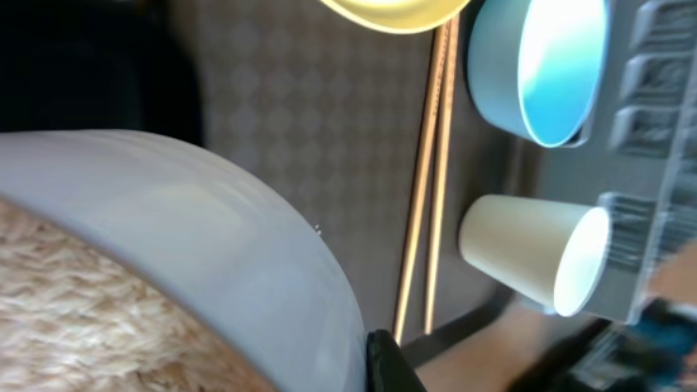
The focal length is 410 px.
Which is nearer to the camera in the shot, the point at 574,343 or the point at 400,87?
the point at 400,87

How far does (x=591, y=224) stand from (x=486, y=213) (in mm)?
68

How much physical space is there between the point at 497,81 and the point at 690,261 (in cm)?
87.1

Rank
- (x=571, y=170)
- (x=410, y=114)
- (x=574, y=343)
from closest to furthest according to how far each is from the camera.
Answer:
(x=410, y=114)
(x=571, y=170)
(x=574, y=343)

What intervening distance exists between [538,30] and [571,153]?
0.11m

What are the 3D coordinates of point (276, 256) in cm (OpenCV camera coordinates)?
(-1.2, 1.0, 7.1)

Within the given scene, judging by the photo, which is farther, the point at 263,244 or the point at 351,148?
the point at 351,148

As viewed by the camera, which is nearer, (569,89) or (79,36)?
(79,36)

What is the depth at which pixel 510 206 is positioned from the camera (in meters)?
0.29

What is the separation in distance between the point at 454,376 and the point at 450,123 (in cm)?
22.7

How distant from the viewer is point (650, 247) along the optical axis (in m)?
0.32

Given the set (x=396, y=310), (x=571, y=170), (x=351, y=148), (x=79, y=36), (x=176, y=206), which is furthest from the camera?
(x=571, y=170)

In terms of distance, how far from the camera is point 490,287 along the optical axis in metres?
0.36

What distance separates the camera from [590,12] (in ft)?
0.95

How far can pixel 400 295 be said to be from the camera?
0.28 m

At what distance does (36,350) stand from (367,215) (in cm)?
17.3

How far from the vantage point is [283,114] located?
198 millimetres

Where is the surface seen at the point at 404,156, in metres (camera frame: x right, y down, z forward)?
(0.035, -0.025, 0.258)

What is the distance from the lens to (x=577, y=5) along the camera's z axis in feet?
0.95

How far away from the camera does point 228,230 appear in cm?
6.7

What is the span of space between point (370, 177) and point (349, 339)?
172 mm

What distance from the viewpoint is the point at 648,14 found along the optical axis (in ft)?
1.01

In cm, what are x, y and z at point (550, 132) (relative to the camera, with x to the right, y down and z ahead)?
(14.5, -4.6, 29.1)
